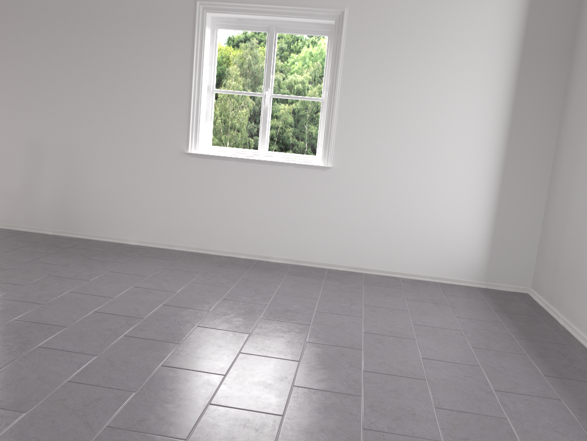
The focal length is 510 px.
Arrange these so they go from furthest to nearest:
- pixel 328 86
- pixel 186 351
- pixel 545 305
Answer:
1. pixel 328 86
2. pixel 545 305
3. pixel 186 351

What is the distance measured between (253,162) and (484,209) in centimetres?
191

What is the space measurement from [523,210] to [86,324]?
3262mm

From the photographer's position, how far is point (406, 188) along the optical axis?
4119mm

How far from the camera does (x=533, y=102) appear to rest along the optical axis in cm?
389

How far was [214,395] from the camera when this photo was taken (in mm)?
2093

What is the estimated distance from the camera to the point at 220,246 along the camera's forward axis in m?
4.41

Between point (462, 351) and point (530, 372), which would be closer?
point (530, 372)

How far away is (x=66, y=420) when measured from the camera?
1825 millimetres

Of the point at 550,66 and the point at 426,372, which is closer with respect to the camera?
the point at 426,372

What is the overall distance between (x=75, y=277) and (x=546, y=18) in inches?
152

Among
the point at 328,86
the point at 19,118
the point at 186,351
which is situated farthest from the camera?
the point at 19,118

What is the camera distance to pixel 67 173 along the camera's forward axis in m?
4.51

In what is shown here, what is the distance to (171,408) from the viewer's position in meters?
1.96

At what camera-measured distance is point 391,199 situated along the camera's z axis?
4.15 m

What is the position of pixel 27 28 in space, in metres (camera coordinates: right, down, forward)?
(-2.28, -1.64, 4.36)

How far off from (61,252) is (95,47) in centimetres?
174

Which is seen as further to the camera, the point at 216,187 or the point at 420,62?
the point at 216,187

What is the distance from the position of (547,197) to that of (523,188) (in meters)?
0.19

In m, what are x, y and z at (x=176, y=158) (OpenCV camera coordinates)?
(-1.00, -0.53, 4.35)

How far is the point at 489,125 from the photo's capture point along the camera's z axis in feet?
13.0

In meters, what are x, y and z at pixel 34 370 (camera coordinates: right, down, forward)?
(-1.10, 0.64, 2.16)

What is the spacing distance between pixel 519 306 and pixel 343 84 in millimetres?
2154
